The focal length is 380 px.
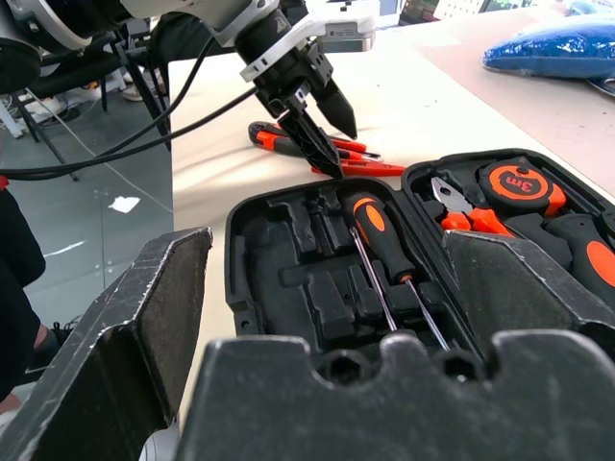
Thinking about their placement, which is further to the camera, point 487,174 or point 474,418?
point 487,174

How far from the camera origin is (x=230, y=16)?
27.5cm

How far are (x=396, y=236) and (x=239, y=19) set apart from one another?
0.651 feet

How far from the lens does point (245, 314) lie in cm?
24.3

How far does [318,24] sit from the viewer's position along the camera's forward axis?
271 millimetres

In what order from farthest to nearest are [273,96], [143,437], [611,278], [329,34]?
[273,96] > [329,34] > [611,278] > [143,437]

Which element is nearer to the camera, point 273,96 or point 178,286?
point 178,286

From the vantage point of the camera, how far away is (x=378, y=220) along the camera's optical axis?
293mm

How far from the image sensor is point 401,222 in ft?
0.96

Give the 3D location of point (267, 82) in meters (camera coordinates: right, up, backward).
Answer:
(-0.028, 0.121, -0.309)

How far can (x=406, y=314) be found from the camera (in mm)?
238

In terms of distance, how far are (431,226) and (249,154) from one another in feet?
0.78

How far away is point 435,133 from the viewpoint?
17.16 inches

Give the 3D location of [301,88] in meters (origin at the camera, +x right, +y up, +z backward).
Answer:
(0.000, 0.116, -0.312)

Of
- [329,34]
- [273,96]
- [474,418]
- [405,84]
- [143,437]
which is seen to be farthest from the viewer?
[405,84]

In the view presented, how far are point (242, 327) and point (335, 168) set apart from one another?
18.6 centimetres

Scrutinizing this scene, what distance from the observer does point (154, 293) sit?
64mm

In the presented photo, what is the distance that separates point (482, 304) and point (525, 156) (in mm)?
317

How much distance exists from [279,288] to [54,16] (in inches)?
9.25

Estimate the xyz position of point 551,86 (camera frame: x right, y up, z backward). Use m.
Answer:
(0.336, 0.192, -0.504)

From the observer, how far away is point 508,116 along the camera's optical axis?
457mm

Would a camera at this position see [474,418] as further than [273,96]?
No

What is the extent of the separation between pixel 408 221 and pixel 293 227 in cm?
8.9
